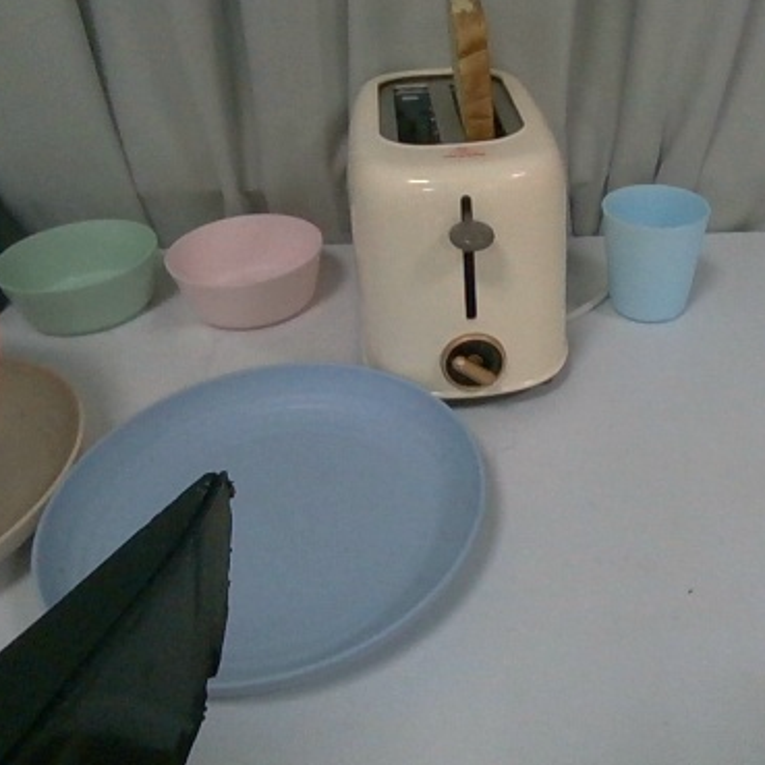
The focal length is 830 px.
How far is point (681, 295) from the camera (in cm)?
61.0
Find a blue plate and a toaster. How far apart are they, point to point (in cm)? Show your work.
Blue plate: pixel (355, 469), depth ≈ 48.1 cm
Toaster: pixel (461, 218), depth ≈ 46.0 cm
Offset in the image plane ≈ 15.7 cm
Depth offset = 48.1 − 46.0 = 2.1 cm
Straight-line distance = √(offset in the image plane² + depth offset²) = √(15.7² + 2.1²) = 15.8 cm
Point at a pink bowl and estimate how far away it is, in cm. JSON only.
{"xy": [231, 293], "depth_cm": 59.4}
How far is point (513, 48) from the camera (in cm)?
61.3
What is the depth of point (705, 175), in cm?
69.8
